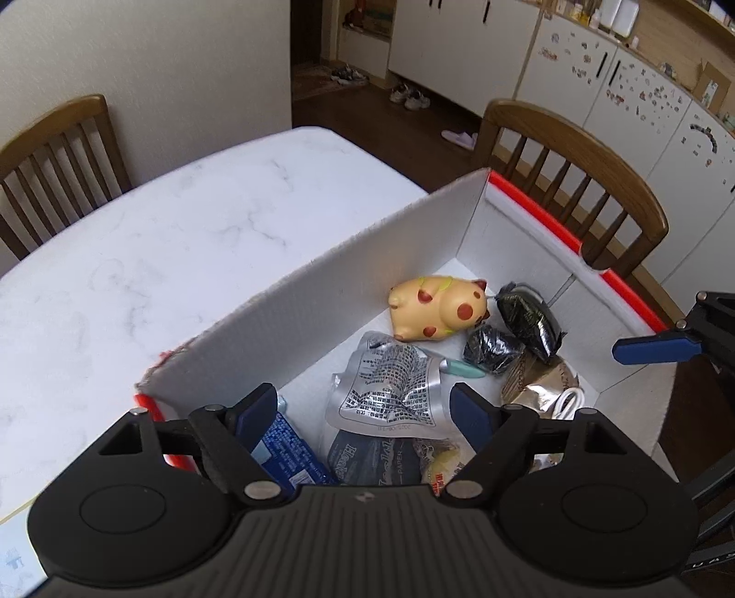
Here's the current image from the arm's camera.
the depth at point (627, 429)?
6.8 inches.
the depth at point (483, 238)?
11.2 inches.
the depth at point (327, 279)?
7.5 inches.
the depth at point (632, 403)?
7.4 inches.
the depth at point (350, 25)?
78.2 inches.
